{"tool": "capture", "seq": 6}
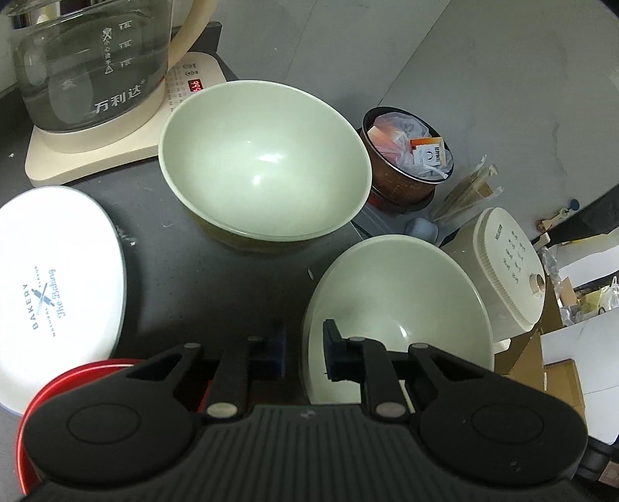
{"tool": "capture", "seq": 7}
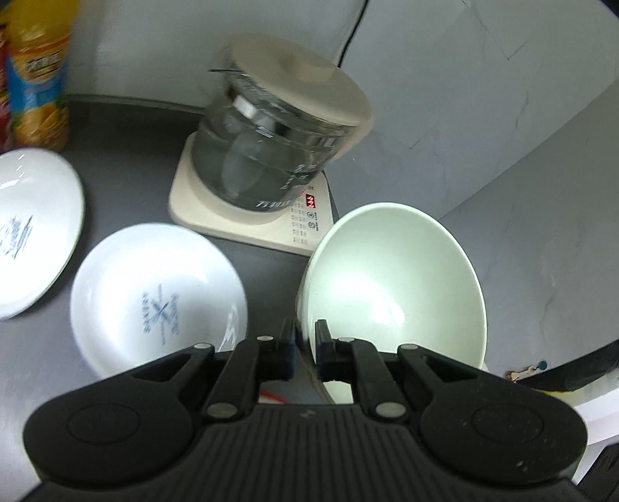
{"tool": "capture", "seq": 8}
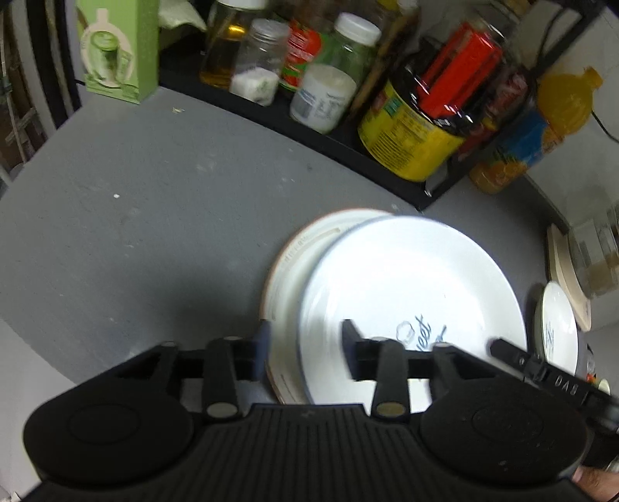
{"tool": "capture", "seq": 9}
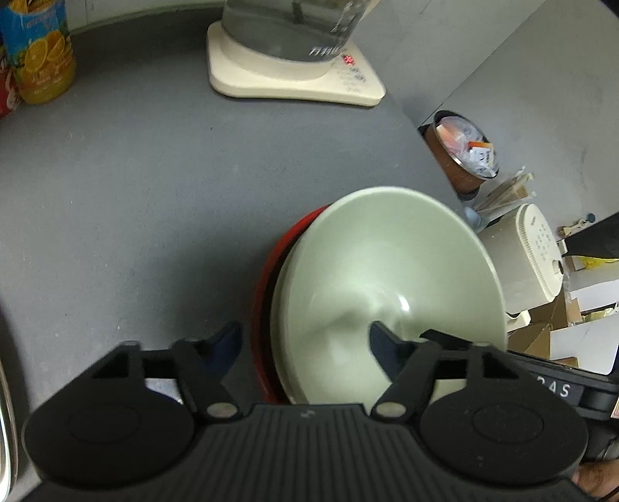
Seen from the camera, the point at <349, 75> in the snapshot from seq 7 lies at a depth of 35.1 cm.
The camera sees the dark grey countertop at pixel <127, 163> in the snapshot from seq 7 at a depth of 29.9 cm.
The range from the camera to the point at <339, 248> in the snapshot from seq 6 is 25.4 cm.
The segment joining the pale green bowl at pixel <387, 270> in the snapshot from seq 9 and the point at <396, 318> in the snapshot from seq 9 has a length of 3.7 cm.
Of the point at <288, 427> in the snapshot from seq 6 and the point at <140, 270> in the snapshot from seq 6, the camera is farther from the point at <140, 270> in the snapshot from seq 6.
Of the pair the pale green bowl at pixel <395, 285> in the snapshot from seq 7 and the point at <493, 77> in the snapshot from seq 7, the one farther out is the point at <493, 77> in the snapshot from seq 7.
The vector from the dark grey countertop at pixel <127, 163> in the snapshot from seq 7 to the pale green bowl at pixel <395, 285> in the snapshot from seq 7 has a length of 33.8 cm.
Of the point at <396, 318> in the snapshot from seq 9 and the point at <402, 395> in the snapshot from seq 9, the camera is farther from the point at <396, 318> in the snapshot from seq 9.
